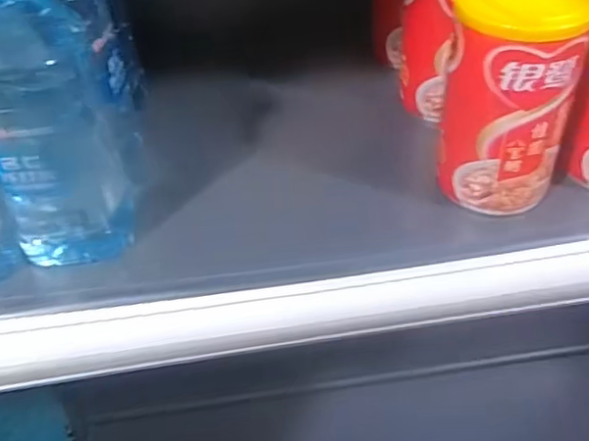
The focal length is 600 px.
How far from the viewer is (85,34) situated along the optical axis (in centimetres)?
31.6

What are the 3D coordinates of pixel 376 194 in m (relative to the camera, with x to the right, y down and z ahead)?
(0.055, -0.019, 0.401)

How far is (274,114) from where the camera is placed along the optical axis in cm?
43.5

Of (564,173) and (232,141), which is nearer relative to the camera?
(564,173)

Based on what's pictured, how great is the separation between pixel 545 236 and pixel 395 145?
11.2 cm

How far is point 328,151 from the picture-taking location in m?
0.42

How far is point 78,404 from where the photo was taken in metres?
0.94

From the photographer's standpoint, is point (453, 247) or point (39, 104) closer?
point (39, 104)

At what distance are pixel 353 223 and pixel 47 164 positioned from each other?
0.19 metres

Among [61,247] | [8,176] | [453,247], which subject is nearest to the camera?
[8,176]

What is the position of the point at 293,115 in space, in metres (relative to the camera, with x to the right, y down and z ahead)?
(-0.001, -0.079, 0.435)

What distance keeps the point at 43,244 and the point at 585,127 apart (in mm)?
307

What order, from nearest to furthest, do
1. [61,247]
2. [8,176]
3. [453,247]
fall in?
[8,176]
[61,247]
[453,247]

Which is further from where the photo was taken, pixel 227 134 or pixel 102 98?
pixel 227 134

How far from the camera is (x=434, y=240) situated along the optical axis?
388mm

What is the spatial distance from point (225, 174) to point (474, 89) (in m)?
0.18

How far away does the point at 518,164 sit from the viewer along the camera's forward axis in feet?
1.02

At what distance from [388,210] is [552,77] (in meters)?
0.15

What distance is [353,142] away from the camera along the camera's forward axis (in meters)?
0.42

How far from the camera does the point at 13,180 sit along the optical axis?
30.5 cm

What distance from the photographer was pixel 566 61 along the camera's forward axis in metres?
0.27

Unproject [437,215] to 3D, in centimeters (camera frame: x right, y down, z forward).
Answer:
(9.2, -0.5, 38.6)
